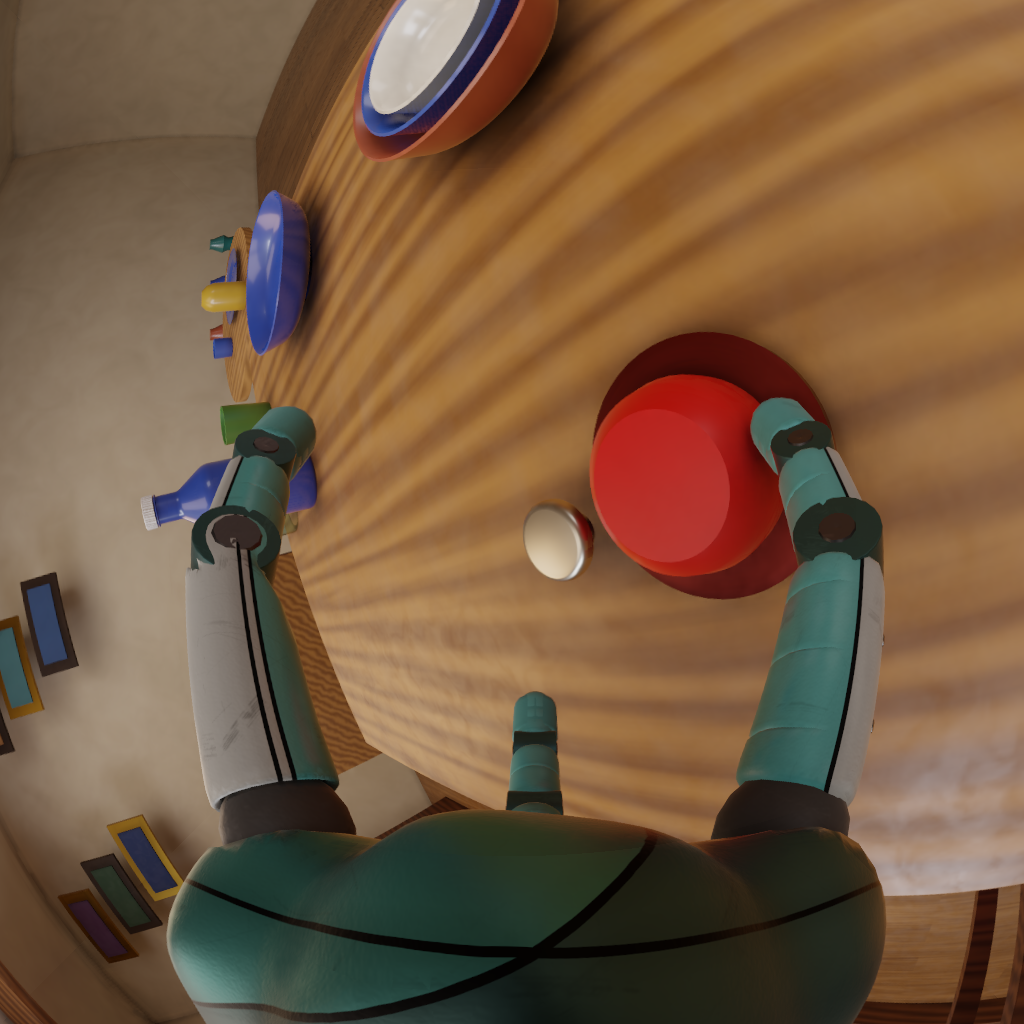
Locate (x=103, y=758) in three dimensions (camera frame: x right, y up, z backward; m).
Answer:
(-2.563, -1.546, -1.565)

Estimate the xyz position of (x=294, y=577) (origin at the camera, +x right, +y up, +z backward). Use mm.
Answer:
(-858, -258, -1570)

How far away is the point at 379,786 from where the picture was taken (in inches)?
105.14

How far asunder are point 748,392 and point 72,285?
4528mm

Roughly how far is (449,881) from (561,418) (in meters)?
0.220

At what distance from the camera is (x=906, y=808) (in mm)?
112

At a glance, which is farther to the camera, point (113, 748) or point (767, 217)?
point (113, 748)

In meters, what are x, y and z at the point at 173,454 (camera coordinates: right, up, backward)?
(-2.376, 0.404, -2.419)

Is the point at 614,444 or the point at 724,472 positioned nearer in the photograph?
the point at 724,472

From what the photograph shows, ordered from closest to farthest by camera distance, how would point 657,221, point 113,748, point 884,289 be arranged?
point 884,289, point 657,221, point 113,748

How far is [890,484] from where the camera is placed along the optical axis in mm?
117

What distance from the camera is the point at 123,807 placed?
152.3cm

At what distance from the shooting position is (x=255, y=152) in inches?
129.38

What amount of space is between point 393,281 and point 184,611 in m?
2.918

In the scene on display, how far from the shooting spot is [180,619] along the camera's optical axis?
2.208 meters

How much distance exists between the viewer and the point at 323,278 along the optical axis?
1.373ft

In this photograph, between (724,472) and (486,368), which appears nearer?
(724,472)

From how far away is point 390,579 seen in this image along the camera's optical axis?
43.1 cm

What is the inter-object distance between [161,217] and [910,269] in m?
5.029

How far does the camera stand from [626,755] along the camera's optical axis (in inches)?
9.59

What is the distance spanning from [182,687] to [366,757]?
1622 millimetres

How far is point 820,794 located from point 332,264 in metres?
0.525

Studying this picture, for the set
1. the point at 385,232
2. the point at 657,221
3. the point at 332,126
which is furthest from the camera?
the point at 332,126
